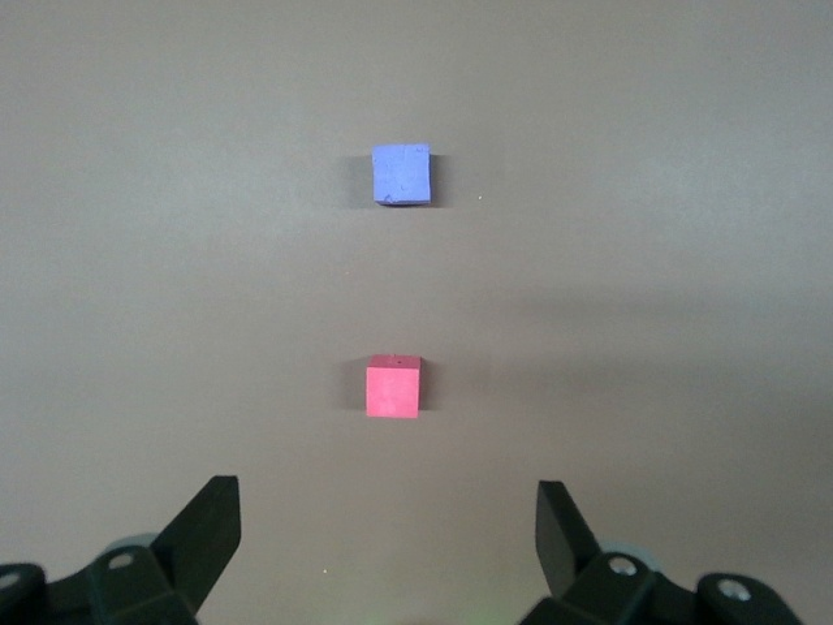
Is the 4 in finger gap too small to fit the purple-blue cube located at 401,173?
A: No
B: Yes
A
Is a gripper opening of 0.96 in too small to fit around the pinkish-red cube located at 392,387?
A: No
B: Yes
B
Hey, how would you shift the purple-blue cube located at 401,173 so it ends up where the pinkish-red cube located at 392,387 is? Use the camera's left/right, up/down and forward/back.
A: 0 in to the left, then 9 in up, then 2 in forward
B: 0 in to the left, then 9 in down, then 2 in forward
B
